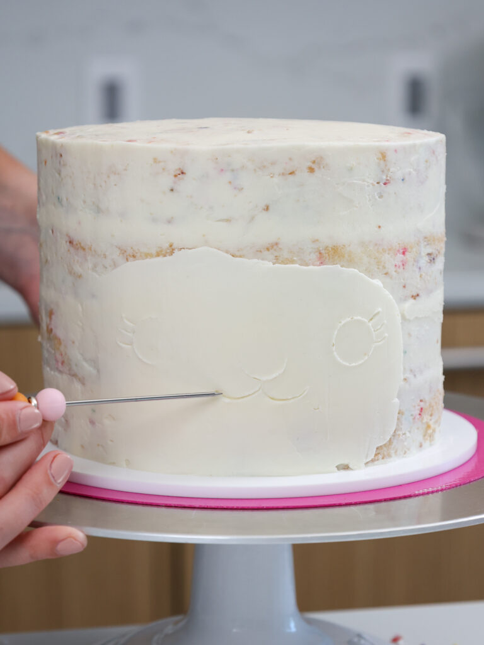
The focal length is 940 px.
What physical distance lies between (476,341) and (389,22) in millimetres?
917

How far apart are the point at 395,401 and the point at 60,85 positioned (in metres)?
1.70

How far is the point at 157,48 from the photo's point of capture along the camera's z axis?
237cm

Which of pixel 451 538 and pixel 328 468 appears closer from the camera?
pixel 328 468

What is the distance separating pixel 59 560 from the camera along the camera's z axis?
81.5 inches

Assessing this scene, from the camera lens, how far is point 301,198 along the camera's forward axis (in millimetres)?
843

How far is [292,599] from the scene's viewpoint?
1002 millimetres

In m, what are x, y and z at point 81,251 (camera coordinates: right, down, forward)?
(-0.15, -0.07, 0.90)

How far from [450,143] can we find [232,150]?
1816mm

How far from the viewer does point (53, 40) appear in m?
2.34

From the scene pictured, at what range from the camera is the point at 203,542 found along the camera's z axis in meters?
0.73

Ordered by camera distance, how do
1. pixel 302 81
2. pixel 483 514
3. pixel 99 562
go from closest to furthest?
pixel 483 514 → pixel 99 562 → pixel 302 81

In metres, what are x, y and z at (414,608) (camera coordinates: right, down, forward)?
(0.23, 0.39, 1.27)

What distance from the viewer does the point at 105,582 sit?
2.10 metres

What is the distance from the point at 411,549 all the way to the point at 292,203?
1506 millimetres

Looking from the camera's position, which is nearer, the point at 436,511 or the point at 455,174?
the point at 436,511

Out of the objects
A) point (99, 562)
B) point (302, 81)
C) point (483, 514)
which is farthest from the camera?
point (302, 81)

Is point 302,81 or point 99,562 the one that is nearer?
point 99,562

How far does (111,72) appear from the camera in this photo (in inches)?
94.1

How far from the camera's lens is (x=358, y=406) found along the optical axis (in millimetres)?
887

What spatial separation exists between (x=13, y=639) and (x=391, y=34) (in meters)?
1.86

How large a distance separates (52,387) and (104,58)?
1583 millimetres

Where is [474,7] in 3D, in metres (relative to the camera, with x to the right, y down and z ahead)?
(0.62, -0.84, 2.51)
